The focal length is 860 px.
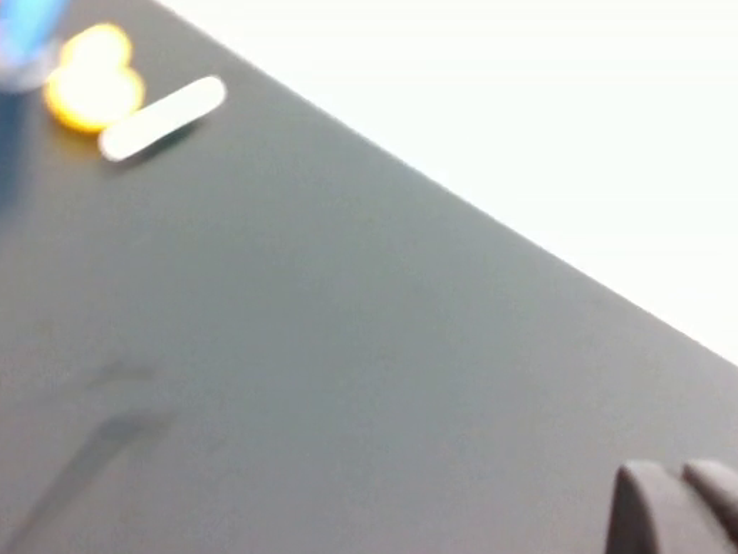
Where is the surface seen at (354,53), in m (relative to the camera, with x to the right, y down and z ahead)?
(-0.012, -0.172, 0.664)

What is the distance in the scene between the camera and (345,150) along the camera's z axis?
0.630 meters

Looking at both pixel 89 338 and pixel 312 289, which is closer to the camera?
pixel 89 338

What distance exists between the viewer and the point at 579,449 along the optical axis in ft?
1.810

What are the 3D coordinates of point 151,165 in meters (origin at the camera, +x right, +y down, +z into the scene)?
(-0.133, -0.068, 0.524)

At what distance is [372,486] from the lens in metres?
0.454

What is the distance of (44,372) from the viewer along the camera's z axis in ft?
1.320

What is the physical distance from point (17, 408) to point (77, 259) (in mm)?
96

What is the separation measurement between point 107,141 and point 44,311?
0.137 meters

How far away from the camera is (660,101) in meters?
0.622

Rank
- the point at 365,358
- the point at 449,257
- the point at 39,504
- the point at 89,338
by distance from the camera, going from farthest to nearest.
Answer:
the point at 449,257 → the point at 365,358 → the point at 89,338 → the point at 39,504

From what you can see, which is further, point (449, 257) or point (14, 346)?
point (449, 257)

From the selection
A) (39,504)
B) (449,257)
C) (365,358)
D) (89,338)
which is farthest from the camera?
(449,257)

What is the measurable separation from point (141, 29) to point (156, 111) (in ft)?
0.350

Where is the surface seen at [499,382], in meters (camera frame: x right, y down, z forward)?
(0.083, 0.067, 0.554)

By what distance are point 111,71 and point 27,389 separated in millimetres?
225

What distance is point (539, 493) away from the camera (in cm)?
51.1

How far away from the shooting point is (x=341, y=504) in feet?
1.434

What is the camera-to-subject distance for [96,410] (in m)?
0.402

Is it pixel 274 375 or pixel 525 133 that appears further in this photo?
pixel 525 133

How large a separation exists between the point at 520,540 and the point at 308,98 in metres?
0.352

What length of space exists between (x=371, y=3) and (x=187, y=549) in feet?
1.379

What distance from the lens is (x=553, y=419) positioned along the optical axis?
55.7 centimetres
